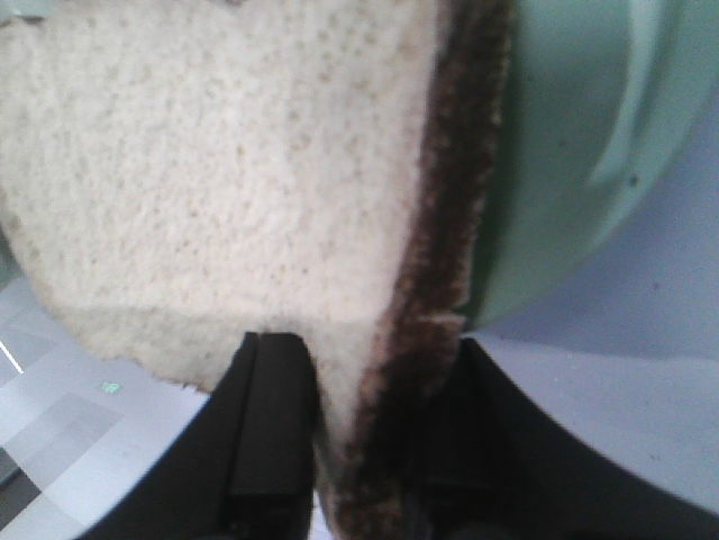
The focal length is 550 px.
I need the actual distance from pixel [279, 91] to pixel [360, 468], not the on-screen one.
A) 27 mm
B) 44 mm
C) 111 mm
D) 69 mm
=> D
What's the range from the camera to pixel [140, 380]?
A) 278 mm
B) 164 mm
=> A
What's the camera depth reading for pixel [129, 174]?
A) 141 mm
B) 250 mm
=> A
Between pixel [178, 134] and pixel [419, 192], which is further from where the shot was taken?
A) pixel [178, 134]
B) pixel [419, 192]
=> A
